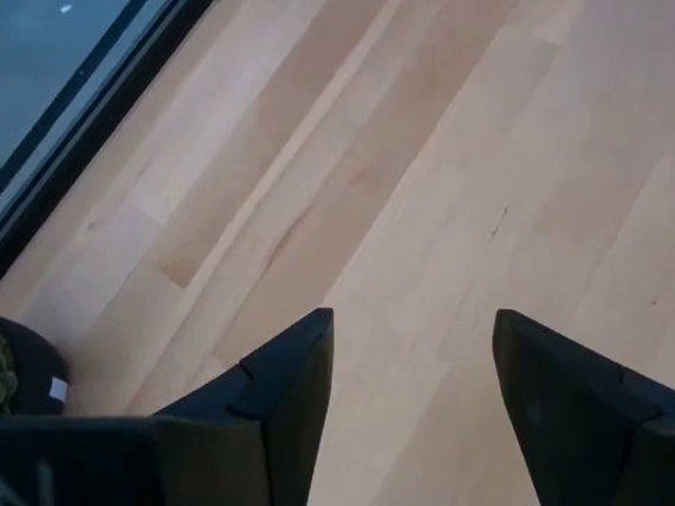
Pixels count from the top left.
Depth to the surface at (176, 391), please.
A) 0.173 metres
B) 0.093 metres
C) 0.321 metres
C) 0.321 metres
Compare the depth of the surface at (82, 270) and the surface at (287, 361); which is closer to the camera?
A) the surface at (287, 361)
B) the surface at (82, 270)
A) the surface at (287, 361)
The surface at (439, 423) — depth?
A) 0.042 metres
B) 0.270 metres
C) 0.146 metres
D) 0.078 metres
B) 0.270 metres
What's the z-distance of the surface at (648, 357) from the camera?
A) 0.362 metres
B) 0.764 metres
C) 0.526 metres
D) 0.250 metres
D) 0.250 metres
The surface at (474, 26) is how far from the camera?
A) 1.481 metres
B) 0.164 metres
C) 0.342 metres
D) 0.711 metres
C) 0.342 metres
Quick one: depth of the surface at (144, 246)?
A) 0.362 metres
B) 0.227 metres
A) 0.362 metres
